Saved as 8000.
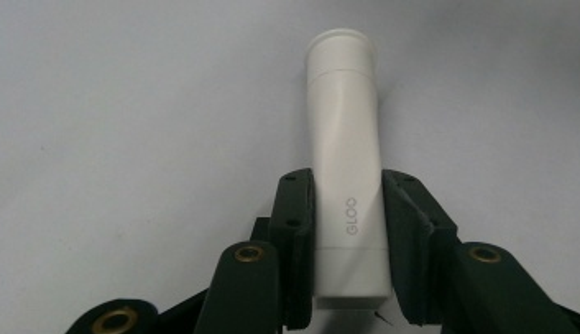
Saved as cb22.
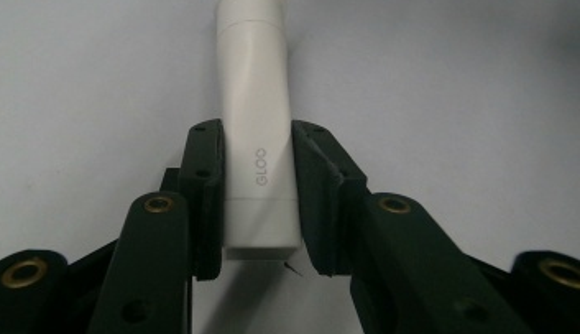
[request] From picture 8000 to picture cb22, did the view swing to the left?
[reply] no
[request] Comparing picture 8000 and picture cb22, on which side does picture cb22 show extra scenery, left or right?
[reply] right
